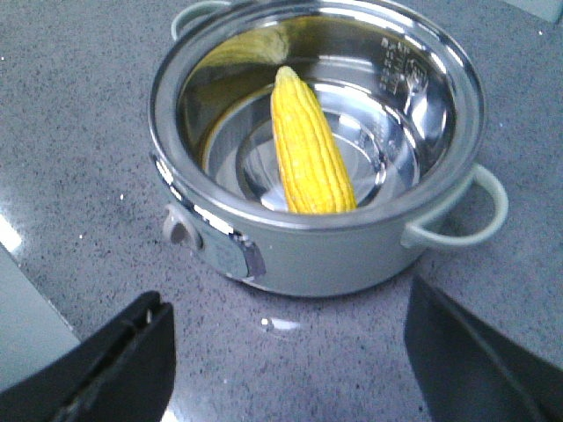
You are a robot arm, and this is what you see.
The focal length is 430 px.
In 3D, how far are the fingertips from the pot seen at [335, 254]?
A. 25.9 centimetres
B. 15.7 centimetres
=> B.
How far forward is the yellow corn seen at [308, 149], measured from the fingertips along where the gripper points?
A. 34.9 centimetres
B. 22.5 centimetres
C. 54.2 centimetres
=> B.
The yellow corn seen at [308, 149], left of the hand or right of it?
A. left
B. right
=> B.
